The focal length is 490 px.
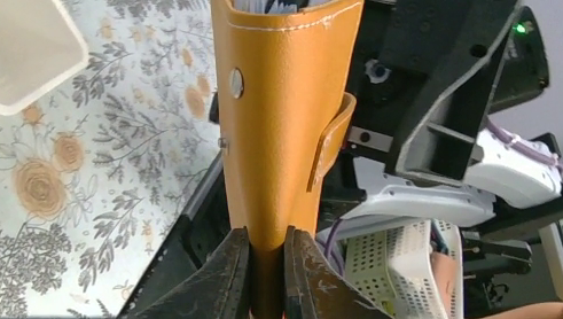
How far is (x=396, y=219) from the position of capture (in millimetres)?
855

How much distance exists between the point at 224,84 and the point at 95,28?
363 millimetres

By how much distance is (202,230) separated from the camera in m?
0.485

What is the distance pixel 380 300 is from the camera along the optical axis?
894 millimetres

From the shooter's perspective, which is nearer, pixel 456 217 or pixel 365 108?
pixel 365 108

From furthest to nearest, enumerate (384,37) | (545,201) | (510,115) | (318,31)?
(510,115) > (545,201) > (384,37) > (318,31)

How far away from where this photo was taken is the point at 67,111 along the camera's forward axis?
37.2cm

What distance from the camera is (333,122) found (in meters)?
0.146

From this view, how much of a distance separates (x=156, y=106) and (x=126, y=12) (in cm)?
9.7

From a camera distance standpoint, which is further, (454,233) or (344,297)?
(454,233)

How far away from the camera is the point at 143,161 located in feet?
1.457

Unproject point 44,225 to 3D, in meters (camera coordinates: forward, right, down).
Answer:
(0.322, -0.157, 0.044)

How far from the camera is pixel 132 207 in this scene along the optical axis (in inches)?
16.22

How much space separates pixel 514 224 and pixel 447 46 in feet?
1.248

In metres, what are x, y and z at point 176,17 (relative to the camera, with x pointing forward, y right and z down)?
(0.581, -0.124, -0.165)

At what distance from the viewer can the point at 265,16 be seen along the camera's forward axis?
105 mm

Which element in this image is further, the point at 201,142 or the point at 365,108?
the point at 201,142

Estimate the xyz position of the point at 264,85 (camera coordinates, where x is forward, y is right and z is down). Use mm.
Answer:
(111, -4, -16)

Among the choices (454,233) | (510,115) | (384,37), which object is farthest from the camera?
(454,233)

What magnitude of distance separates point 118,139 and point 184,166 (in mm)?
96

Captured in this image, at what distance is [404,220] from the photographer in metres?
0.863

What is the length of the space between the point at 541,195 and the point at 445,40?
1.145ft

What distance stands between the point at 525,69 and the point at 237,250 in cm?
26.6
